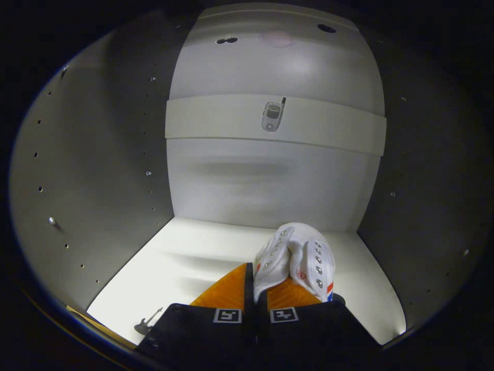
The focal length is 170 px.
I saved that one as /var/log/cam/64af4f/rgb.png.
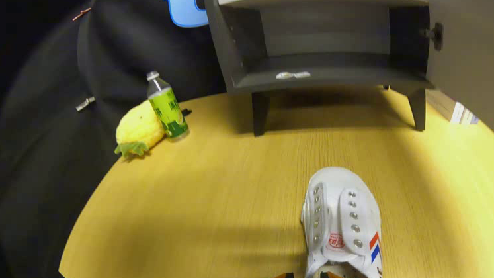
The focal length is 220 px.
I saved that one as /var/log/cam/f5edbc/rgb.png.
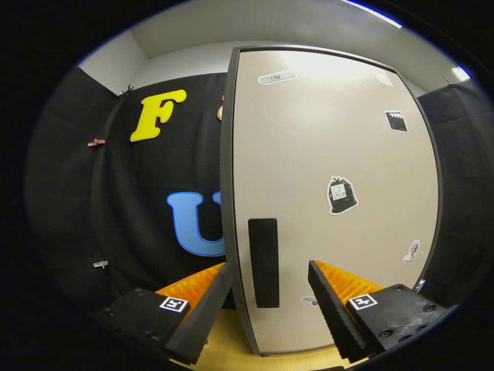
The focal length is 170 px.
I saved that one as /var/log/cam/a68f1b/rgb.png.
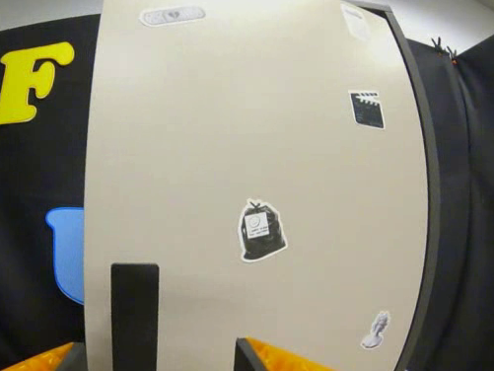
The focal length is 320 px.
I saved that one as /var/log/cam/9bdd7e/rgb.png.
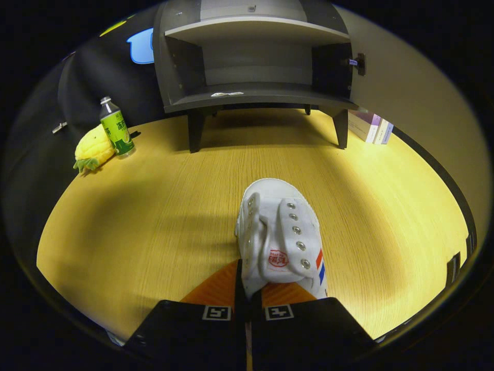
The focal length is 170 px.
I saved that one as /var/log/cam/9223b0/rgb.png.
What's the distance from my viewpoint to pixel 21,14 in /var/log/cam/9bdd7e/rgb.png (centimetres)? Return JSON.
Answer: {"estimate_cm": 95.0}
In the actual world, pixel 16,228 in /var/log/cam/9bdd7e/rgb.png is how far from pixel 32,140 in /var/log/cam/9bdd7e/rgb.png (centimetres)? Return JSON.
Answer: {"estimate_cm": 29.2}
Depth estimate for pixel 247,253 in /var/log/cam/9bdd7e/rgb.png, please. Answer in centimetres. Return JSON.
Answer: {"estimate_cm": 25.1}
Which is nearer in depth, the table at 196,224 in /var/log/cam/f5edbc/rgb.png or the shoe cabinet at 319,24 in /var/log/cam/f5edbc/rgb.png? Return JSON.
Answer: {"estimate": "table"}
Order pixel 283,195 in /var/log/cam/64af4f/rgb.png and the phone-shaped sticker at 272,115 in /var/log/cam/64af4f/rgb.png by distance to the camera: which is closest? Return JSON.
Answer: {"estimate": "phone-shaped sticker at 272,115 in /var/log/cam/64af4f/rgb.png"}
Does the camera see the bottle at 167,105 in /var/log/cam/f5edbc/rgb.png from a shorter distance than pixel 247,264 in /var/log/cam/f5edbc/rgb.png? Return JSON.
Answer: {"estimate": false}
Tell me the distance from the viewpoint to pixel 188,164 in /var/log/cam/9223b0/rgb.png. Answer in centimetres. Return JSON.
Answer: {"estimate_cm": 29.1}
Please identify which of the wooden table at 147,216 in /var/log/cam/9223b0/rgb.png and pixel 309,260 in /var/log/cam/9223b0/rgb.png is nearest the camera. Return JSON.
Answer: {"estimate": "pixel 309,260 in /var/log/cam/9223b0/rgb.png"}
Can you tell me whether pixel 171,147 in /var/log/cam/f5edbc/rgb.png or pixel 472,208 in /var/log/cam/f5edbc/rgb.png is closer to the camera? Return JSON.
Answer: {"estimate": "pixel 472,208 in /var/log/cam/f5edbc/rgb.png"}
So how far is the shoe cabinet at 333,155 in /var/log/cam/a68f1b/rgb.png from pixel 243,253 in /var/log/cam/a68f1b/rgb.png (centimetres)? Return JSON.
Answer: {"estimate_cm": 17.8}
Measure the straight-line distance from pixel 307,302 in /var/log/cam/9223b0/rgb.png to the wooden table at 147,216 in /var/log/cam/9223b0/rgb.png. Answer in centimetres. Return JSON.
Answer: {"estimate_cm": 22.9}
